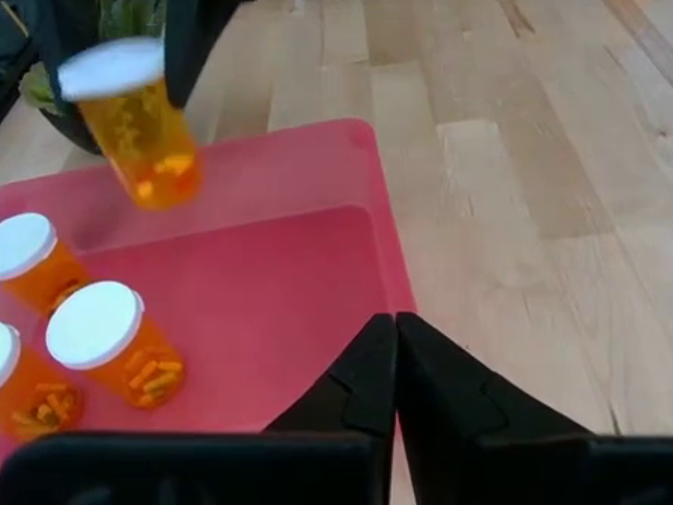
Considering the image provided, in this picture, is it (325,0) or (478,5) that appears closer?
(478,5)

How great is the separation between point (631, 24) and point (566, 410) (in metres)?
0.384

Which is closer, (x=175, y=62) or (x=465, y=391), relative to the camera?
(x=465, y=391)

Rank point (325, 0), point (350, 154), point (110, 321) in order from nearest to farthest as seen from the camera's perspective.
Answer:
point (110, 321) → point (350, 154) → point (325, 0)

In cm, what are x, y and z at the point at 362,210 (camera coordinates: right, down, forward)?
(1.8, -3.0, 34.5)

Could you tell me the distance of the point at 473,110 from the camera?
39.5cm

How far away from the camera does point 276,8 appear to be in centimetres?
56.9

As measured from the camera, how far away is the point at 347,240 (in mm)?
329

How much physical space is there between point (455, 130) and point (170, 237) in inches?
9.16

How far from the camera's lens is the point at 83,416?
27.4 centimetres

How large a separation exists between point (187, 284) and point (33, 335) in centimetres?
10.0

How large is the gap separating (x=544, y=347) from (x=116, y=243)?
0.298 metres

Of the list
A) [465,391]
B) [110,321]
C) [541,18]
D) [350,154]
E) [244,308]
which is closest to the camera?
[465,391]

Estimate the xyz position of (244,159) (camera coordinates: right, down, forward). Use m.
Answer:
(-0.065, -0.066, 0.344)

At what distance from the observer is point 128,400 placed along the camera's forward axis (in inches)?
10.22

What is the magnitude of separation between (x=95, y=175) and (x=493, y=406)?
13.70 inches

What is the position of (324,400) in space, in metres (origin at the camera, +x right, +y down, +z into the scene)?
(-0.002, 0.020, 0.067)

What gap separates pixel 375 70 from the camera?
17.91 inches

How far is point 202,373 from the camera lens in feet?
0.927

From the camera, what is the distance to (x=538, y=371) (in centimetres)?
25.4

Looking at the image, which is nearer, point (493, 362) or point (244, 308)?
point (493, 362)

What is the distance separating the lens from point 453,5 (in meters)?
0.509

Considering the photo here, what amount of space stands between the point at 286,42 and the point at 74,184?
0.275m
